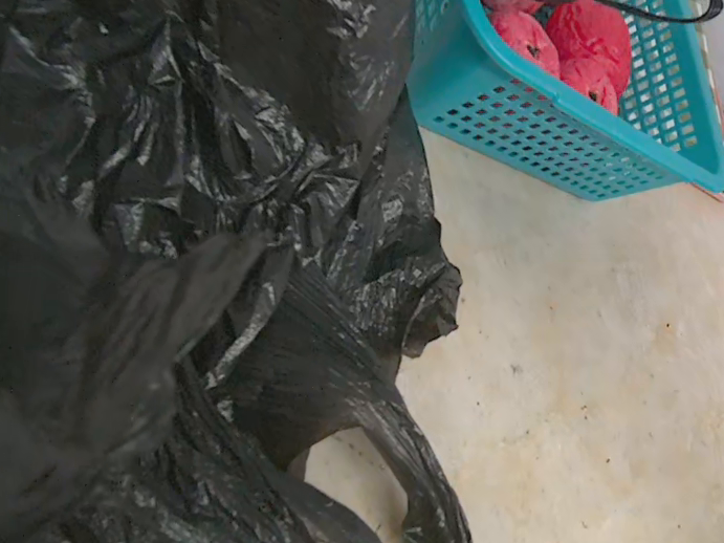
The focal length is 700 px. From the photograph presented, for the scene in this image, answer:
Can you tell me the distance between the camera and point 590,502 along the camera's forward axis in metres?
0.421

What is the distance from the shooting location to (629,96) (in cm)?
52.9

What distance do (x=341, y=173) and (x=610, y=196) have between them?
0.292m

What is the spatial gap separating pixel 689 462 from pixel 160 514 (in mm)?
391

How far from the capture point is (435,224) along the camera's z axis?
0.374 meters

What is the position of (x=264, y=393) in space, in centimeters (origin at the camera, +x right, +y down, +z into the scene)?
(-3.6, 4.8, 31.3)

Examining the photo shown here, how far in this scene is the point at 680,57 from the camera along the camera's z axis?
502mm

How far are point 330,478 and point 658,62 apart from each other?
0.389 metres

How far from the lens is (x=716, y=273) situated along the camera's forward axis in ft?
2.045

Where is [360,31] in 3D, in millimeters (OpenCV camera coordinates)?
(3, -78, 256)

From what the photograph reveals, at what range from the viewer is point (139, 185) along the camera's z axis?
273 millimetres

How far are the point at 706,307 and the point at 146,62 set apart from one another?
512 millimetres

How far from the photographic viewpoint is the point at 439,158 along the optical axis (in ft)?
1.469

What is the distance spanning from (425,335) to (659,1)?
0.342 meters

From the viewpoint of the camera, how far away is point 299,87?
271 millimetres

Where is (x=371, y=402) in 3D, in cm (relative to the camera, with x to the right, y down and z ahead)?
(0.7, 5.4, 31.9)

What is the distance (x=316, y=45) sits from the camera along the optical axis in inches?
10.11
